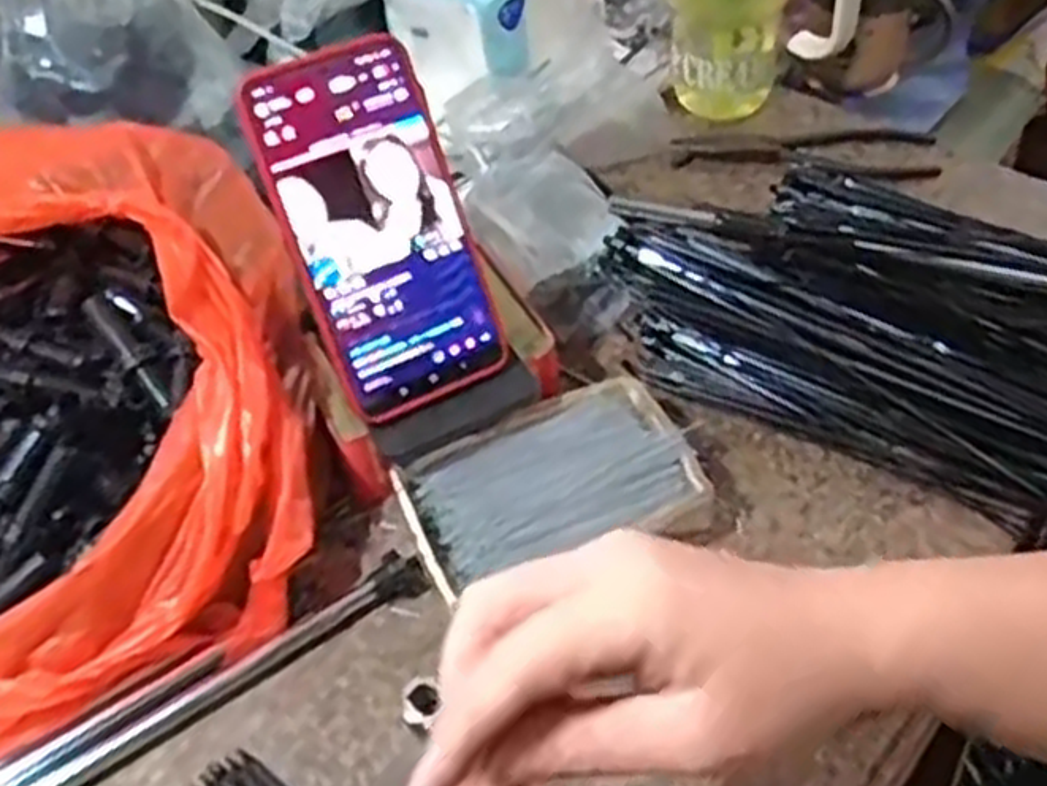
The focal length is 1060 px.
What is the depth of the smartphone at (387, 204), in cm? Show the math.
Edge pixels: (312, 53), (440, 398)
True span across the line of sight ≈ 16.7 cm
Span in the image = √((440 − 312)² + (398 − 53)²) = 368 px
Distance = focal length × true span / span in the image = 1060 × 16.7 / 368 = 48.1 cm
